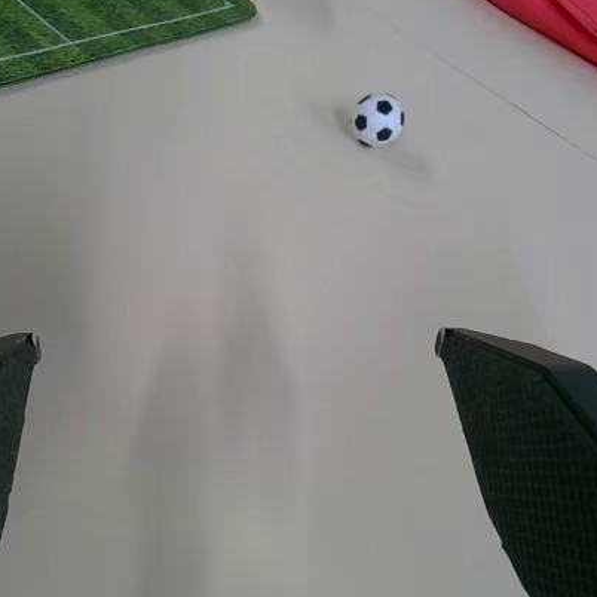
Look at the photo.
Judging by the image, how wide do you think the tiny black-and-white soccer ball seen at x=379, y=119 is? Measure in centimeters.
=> Approx. 2.4 cm.
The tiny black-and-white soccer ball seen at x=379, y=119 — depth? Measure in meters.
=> Approx. 0.263 m.
